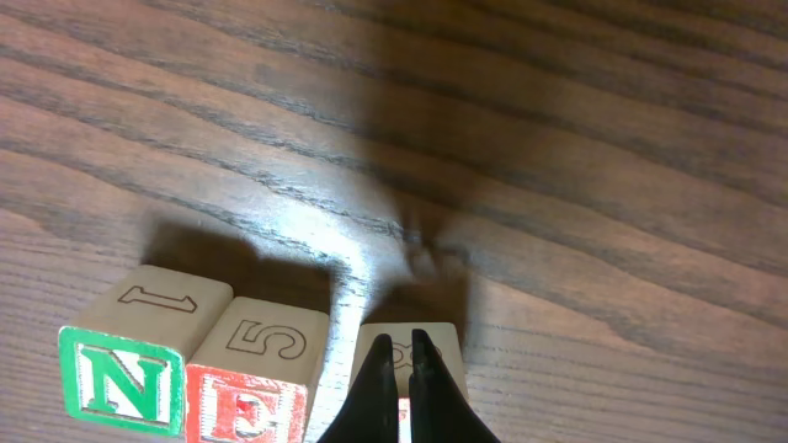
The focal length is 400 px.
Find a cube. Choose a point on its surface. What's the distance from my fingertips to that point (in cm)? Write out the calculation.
Where the fingertips would meet: at (389, 366), depth ≈ 9.5 cm
Cube: at (129, 342), depth ≈ 9.3 cm
Ahead = object depth - fingertip depth = 9.3 - 9.5 = -0.2 cm
Right of the fingertips ≈ -6.1 cm
Down from the fingertips ≈ -0.6 cm
Distance = √(ahead² + right² + down²) = √((-0.2)² + (-6.1)² + (-0.6)²) = 6.1 cm
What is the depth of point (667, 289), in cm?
11.7
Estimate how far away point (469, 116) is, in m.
0.101
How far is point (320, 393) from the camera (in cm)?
13.5
